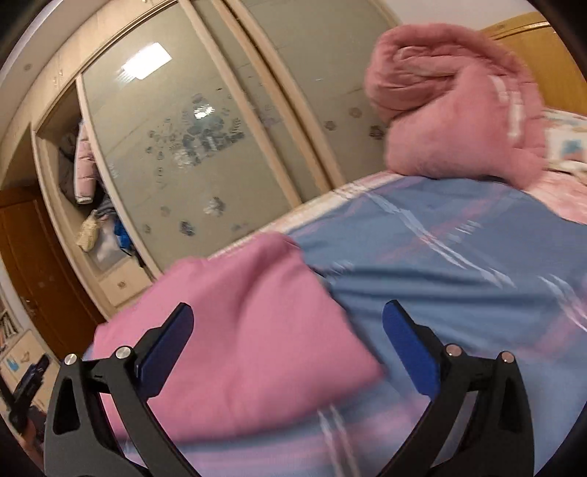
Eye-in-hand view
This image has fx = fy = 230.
**Question:** What's the z-distance of point x=452, y=77 from the camera?
**Answer:** 385 mm

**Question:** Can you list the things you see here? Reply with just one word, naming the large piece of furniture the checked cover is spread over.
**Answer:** Bed

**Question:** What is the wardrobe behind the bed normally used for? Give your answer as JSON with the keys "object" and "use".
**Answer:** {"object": "wardrobe", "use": "storing clothes"}

**Question:** Nearer to camera: the rolled pink quilt at x=454, y=110, or the pink garment at x=235, y=323?
**Answer:** the pink garment

**Question:** the depth at point x=458, y=261?
**Answer:** 239 mm

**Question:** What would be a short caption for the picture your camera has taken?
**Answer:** Gripper above pink fabric in a bedroom

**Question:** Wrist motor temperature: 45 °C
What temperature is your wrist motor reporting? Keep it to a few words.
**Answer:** 45 °C

